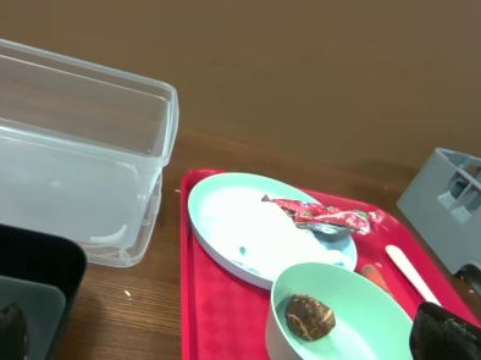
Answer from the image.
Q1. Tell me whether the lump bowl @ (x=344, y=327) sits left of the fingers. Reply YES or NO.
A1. NO

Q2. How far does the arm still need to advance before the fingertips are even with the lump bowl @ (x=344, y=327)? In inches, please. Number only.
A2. 6.8

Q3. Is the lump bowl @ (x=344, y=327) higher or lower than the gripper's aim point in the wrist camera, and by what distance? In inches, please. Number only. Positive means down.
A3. +7.1

